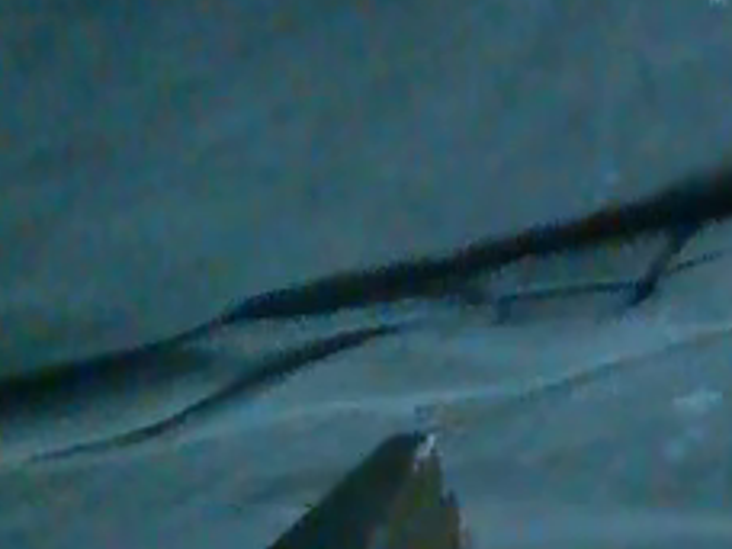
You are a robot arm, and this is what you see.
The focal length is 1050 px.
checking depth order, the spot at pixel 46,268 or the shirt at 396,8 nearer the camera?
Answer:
The shirt at 396,8
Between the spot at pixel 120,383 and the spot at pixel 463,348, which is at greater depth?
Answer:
The spot at pixel 120,383
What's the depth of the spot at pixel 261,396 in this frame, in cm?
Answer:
26.5cm
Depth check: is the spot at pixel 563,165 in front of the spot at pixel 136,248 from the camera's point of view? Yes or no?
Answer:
Yes
